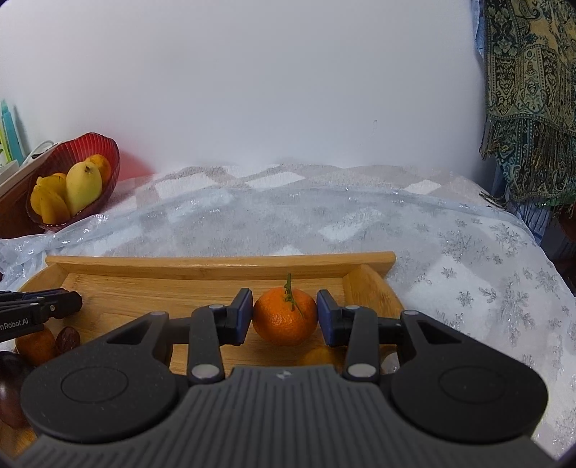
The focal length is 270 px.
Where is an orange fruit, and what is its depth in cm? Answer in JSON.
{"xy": [284, 315], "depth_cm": 12.8}
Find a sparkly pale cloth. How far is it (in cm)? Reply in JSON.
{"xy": [471, 267], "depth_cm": 22.0}
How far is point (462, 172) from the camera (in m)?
0.481
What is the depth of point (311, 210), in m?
0.316
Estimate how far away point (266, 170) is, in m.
0.467
